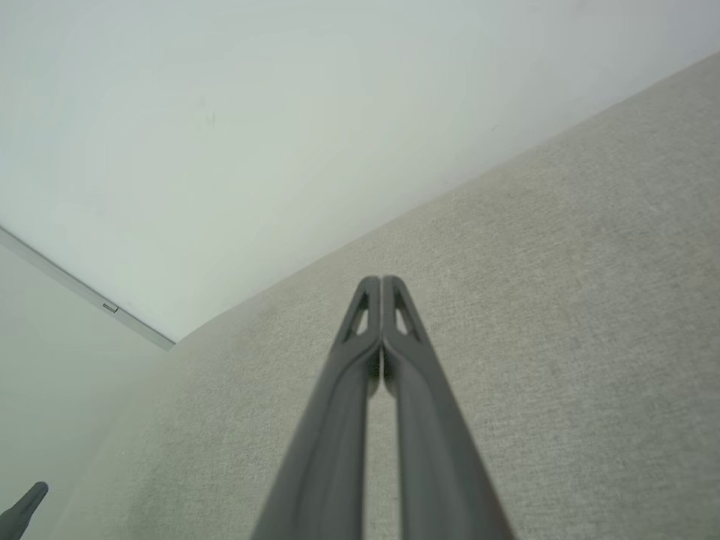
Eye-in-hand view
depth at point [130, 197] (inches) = 31.3
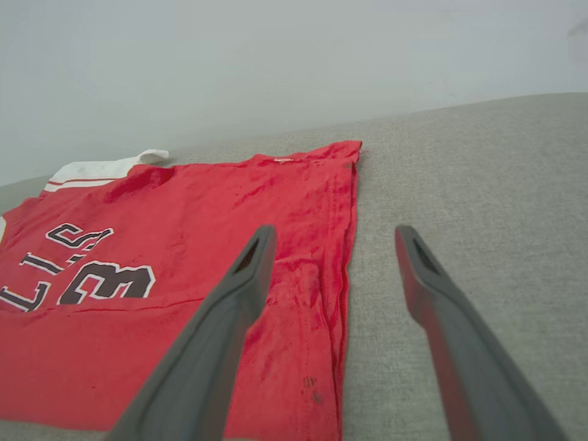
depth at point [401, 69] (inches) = 18.5
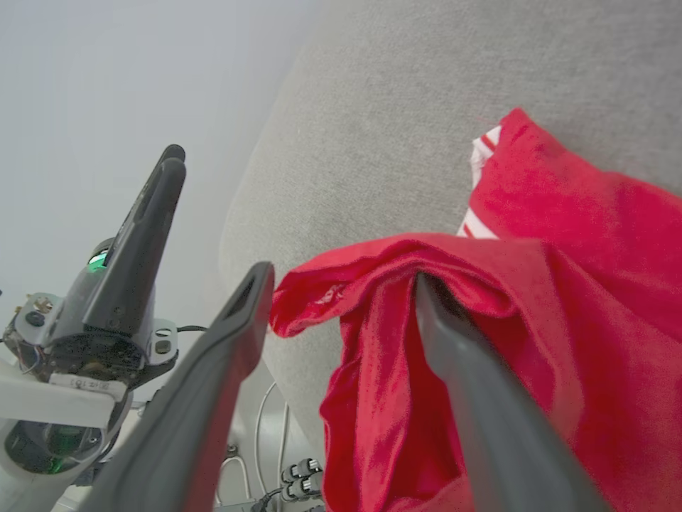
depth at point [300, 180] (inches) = 14.9
